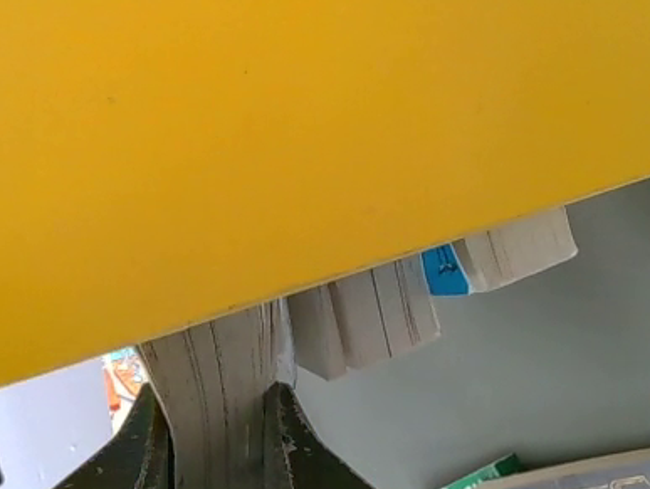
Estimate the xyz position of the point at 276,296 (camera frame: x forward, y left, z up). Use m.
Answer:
(0.108, 0.008, -0.009)

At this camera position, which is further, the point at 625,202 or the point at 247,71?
the point at 625,202

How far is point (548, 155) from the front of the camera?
13.6 centimetres

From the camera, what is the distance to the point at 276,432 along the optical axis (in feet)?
0.357

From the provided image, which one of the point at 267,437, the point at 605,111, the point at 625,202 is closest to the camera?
the point at 267,437

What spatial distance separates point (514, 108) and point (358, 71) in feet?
0.112

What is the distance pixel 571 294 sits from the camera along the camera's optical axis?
1.312ft

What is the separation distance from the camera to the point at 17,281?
0.088 metres

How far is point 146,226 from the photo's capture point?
9.7 centimetres

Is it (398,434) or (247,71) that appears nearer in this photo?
(247,71)

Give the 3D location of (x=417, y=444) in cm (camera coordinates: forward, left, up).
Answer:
(55.5, -7.7, -16.9)

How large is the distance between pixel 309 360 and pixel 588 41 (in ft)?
0.297

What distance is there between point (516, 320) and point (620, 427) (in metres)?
0.087

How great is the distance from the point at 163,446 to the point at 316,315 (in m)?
0.064

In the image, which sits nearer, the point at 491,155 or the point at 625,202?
the point at 491,155

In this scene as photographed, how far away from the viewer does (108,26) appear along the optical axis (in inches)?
3.68

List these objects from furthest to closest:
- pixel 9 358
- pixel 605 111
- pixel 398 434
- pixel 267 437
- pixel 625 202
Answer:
pixel 398 434 > pixel 625 202 > pixel 605 111 > pixel 267 437 > pixel 9 358

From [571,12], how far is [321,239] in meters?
0.071

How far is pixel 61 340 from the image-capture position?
9.0 centimetres

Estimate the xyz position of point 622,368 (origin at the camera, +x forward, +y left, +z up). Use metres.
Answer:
(0.384, -0.165, -0.070)

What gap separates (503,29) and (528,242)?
0.049 meters

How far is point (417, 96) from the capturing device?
0.400 feet

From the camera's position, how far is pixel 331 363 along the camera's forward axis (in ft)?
0.518
